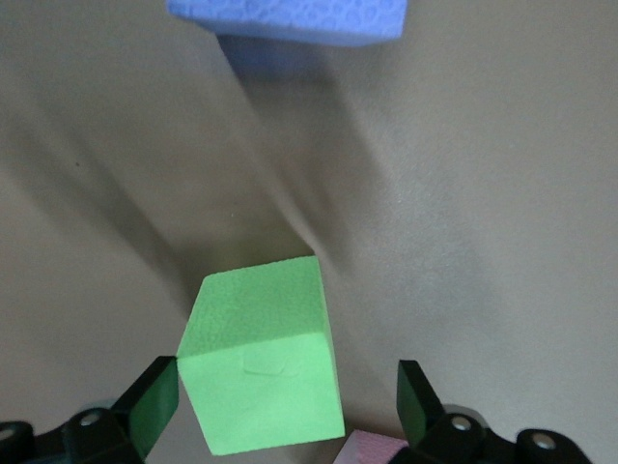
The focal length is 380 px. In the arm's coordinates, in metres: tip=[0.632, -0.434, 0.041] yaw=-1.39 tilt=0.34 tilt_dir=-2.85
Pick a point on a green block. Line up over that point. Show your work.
Green block: pixel (263, 362)
Spot straight below the gripper: (288, 377)
Error right in the picture: about -0.009 m
Error up in the picture: about 0.021 m
Picture right, in the arm's axes = (cos(yaw), sin(yaw)) = (cos(-1.39), sin(-1.39)) = (0.180, -0.984)
Picture up, in the arm's axes = (-sin(yaw), cos(yaw)) = (0.984, 0.180)
Move = error right * picture right + error up * picture up = -0.009 * (0.180, -0.984) + 0.021 * (0.984, 0.180) = (0.019, 0.013) m
Target = tip + move = (0.632, -0.434) + (0.019, 0.013) = (0.651, -0.421) m
Length of the move = sqrt(0.019^2 + 0.013^2) = 0.023 m
Lined up already (within 0.02 m)? 0.023 >= 0.02, so no
